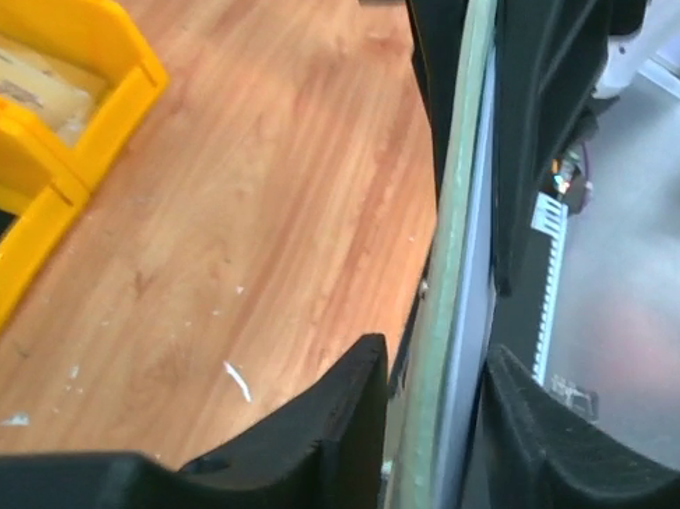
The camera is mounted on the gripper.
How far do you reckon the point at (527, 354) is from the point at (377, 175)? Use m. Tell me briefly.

The straight-line distance between the point at (527, 354) and the point at (377, 175) is 0.219 metres.

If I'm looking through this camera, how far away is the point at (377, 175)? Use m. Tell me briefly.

The distance between the lens and the point at (377, 175) is 0.572 metres.

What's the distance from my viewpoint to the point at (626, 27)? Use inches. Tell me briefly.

From the lens, the point at (626, 27) is about 6.0 inches away.

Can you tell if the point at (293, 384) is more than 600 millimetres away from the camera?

no

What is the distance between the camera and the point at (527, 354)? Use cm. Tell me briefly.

The z-distance from the camera to the point at (527, 354) is 53.9 centimetres.

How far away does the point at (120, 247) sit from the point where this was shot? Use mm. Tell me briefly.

In this image, the depth of the point at (120, 247) is roughly 473 millimetres.

